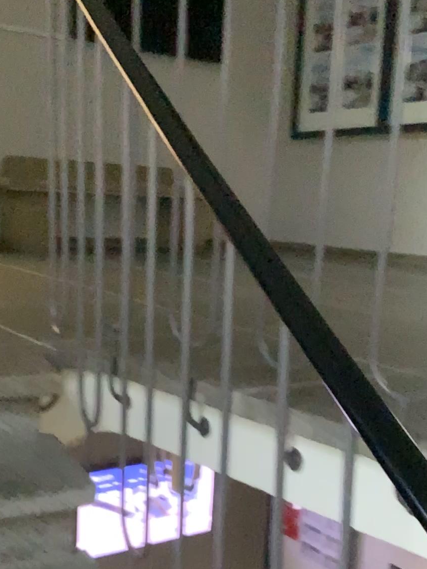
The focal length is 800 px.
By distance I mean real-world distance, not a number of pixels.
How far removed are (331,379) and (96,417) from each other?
122cm

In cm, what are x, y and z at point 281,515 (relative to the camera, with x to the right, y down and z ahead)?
(9, 29, 98)

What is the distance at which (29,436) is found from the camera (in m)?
1.80

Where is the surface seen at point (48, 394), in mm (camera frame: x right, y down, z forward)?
(-387, 258, 1865)

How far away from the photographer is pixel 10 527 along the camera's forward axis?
5.17 ft

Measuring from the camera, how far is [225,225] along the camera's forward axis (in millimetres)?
1083

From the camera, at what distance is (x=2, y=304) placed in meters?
2.89

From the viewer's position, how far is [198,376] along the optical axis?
2064mm

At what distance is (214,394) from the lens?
1919 millimetres

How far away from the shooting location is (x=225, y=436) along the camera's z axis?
1.26m

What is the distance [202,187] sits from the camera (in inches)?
42.0

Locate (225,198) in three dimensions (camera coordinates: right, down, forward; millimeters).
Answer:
(16, -113, 1080)

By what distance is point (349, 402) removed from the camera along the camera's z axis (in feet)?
2.62
